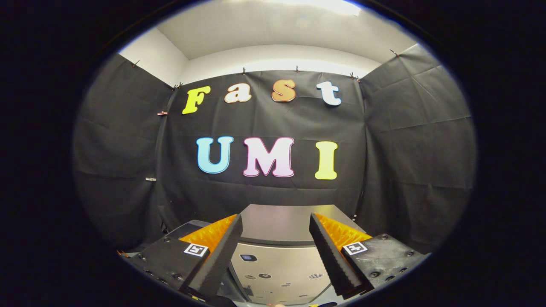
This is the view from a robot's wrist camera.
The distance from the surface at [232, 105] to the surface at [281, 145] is 56.4 cm.
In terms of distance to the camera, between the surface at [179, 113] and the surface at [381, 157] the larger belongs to the surface at [179, 113].
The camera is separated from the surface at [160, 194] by 92.6 cm.
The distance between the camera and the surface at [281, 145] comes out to 97.6 cm.
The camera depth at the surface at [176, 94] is 109.7 cm.
